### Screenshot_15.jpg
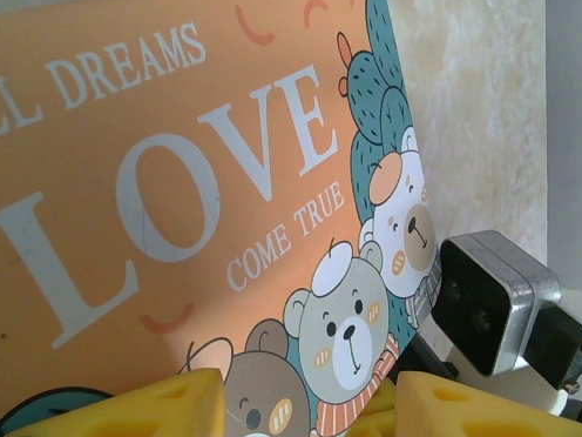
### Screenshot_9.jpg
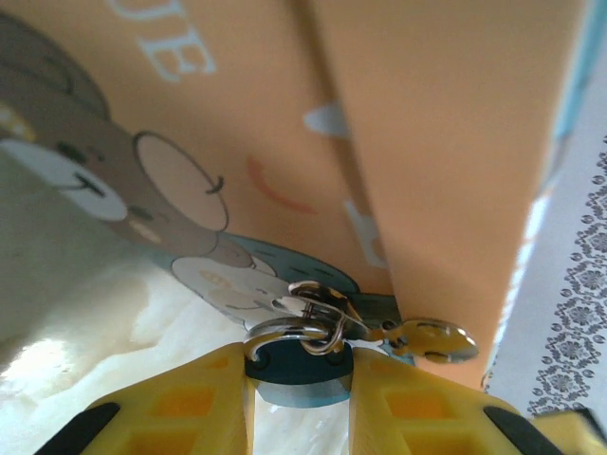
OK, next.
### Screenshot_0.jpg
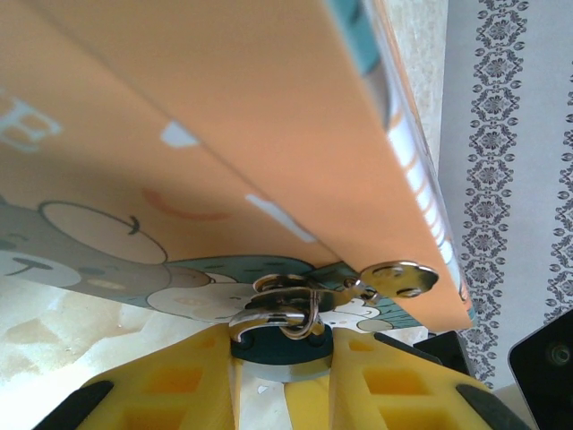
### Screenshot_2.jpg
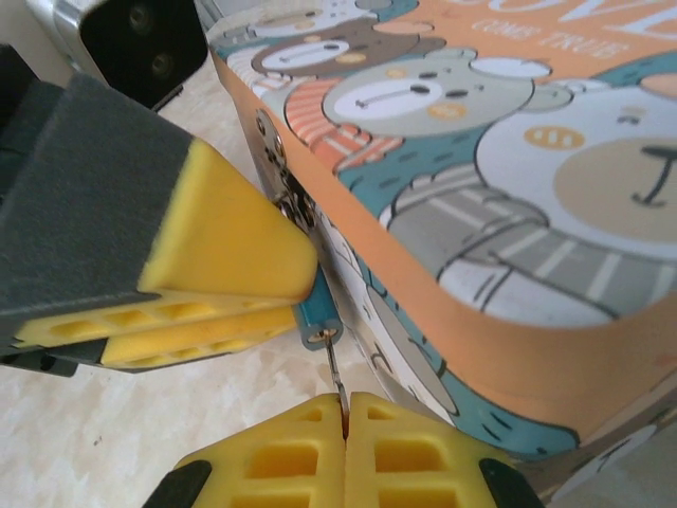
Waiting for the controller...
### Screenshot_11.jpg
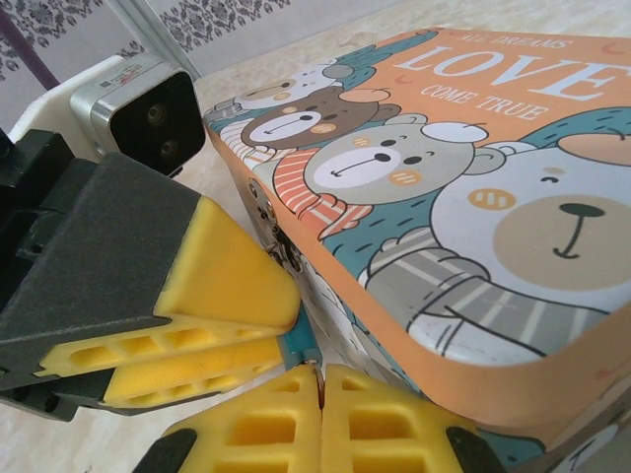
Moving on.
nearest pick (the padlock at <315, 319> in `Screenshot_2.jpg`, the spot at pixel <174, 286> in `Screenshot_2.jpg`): the spot at pixel <174, 286> in `Screenshot_2.jpg`
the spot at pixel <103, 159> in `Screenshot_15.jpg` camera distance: 8cm
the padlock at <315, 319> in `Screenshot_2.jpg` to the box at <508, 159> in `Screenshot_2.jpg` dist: 6cm
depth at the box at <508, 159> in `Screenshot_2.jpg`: 7cm
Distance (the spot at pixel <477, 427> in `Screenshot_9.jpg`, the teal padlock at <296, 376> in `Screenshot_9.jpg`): 4cm
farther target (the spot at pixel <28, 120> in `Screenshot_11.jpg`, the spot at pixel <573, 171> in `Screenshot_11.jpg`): the spot at pixel <28, 120> in `Screenshot_11.jpg`
